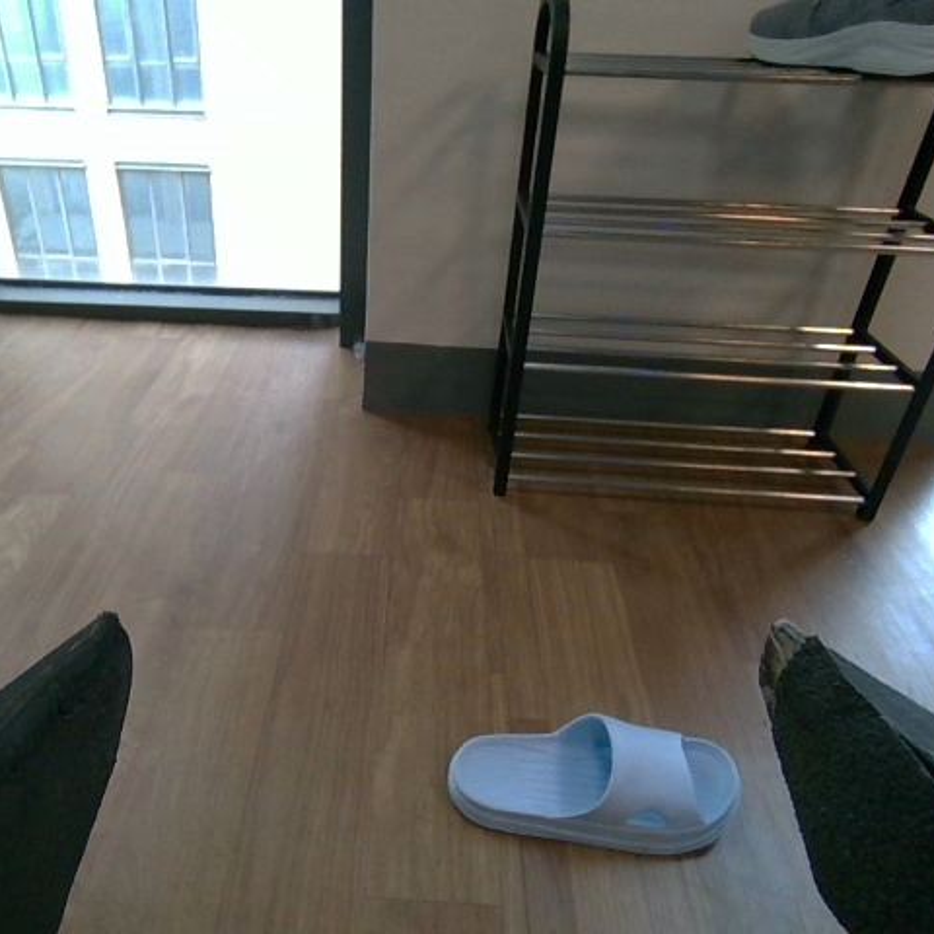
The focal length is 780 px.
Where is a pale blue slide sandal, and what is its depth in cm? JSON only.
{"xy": [610, 783], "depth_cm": 60.3}
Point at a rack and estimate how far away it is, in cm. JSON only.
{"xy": [779, 466], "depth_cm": 110.1}
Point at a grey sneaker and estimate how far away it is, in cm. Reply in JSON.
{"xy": [878, 37], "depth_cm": 69.1}
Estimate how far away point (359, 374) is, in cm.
136.1
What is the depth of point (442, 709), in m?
0.73
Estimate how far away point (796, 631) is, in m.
0.09
